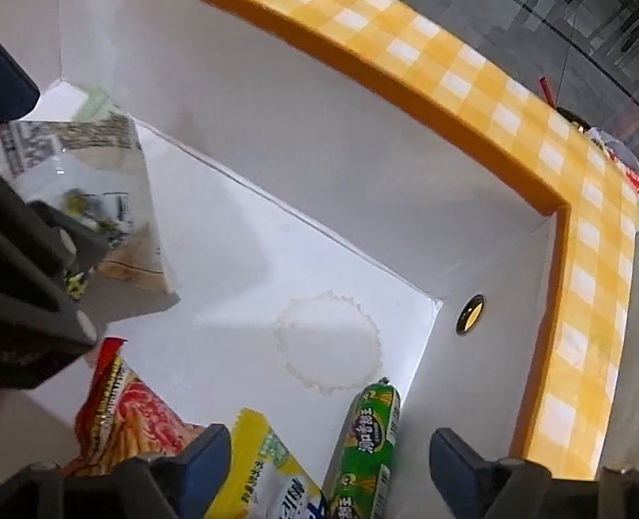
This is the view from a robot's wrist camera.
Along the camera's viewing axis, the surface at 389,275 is 28.1 centimeters out.
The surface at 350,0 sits 42.5 centimeters from the camera.
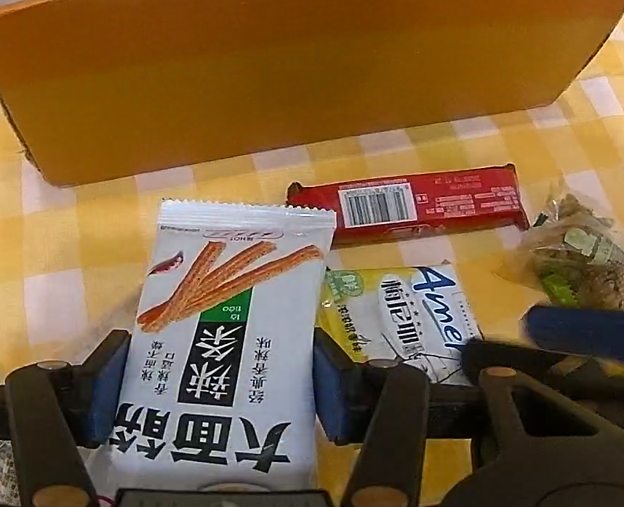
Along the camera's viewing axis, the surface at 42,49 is 14.8 centimeters out.
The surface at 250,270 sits 15.0 centimeters from the camera.
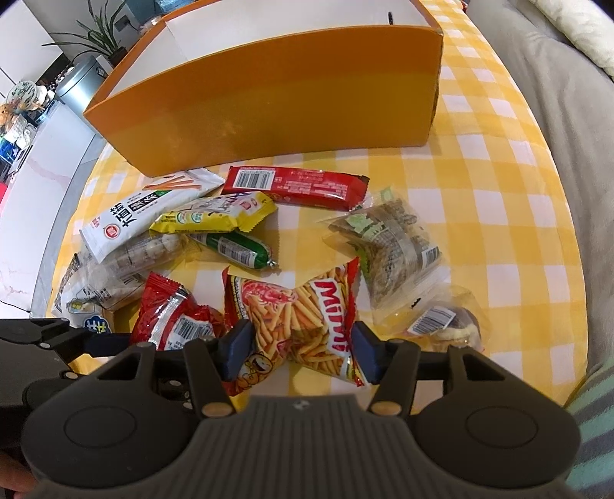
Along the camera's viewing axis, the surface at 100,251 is 18.2 centimeters out.
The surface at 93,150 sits 106.9 centimeters from the camera.
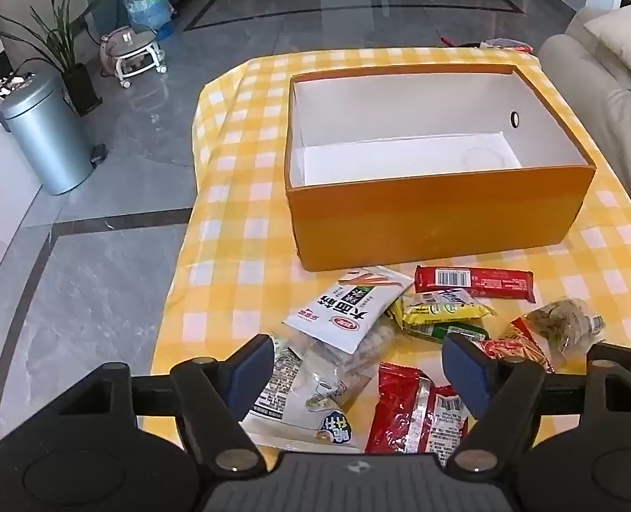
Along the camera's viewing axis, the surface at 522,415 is 6.7 centimeters out.
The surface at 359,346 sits 31.7 centimeters from the camera.
